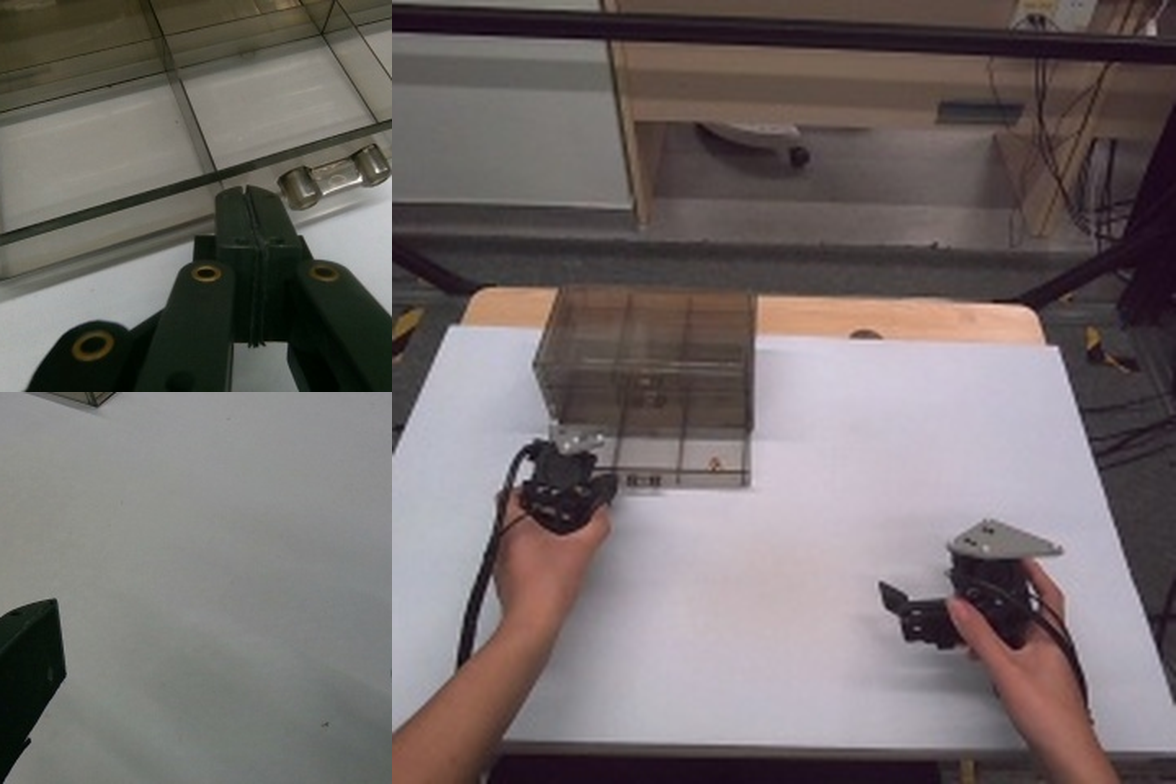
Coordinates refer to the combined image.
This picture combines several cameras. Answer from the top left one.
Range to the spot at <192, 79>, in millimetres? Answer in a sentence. From the lens, the spot at <192, 79> is about 150 millimetres away.
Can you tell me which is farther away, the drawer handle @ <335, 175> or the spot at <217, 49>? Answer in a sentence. Between the drawer handle @ <335, 175> and the spot at <217, 49>, the greater distance from the camera belongs to the spot at <217, 49>.
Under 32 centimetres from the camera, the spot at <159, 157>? yes
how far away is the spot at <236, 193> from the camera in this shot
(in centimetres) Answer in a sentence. From the lens, the spot at <236, 193> is about 9.3 centimetres away.
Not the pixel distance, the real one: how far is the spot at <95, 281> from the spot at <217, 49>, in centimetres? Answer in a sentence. The estimated distance from the spot at <217, 49> to the spot at <95, 281> is 10.9 centimetres.
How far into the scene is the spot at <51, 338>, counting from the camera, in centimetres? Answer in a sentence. Measured from the camera, the spot at <51, 338> is 10.7 centimetres away.
